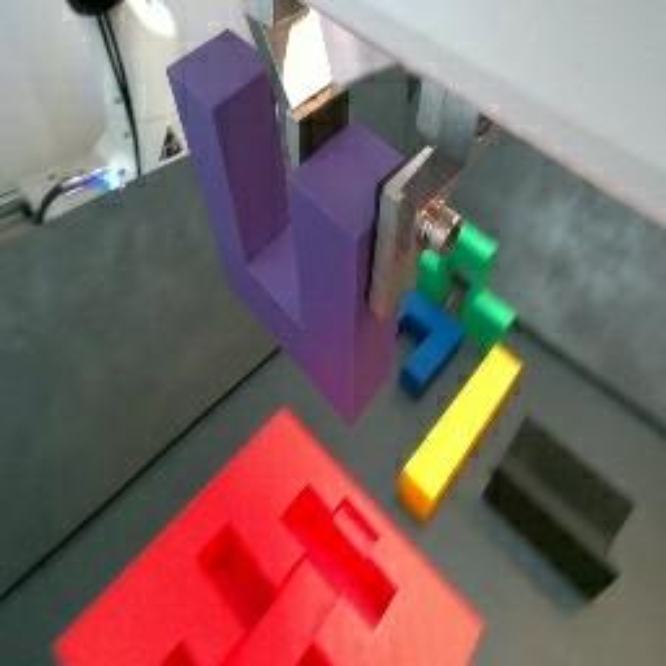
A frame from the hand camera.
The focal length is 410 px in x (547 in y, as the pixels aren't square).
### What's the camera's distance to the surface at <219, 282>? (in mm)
That's 480mm.

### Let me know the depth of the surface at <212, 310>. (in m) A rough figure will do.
That's 0.47m.

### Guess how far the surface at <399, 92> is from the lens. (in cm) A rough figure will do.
Roughly 70cm.

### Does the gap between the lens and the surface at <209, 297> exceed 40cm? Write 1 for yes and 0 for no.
1

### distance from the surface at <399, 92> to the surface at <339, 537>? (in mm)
About 568mm.

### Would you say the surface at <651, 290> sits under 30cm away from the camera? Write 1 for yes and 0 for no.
0

